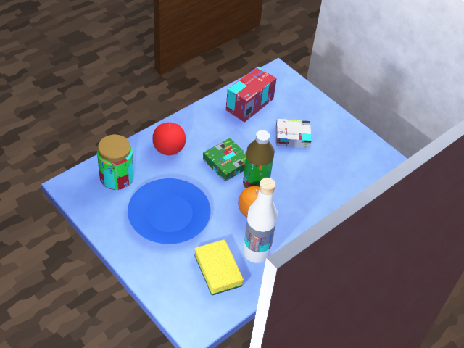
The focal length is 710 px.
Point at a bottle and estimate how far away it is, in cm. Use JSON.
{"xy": [261, 224], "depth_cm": 142.8}
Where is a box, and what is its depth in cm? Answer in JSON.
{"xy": [225, 159], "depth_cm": 168.5}
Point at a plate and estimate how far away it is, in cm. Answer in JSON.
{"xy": [169, 211], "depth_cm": 160.2}
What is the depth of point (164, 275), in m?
1.50
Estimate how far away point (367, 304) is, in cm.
134.6
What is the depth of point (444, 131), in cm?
184.2
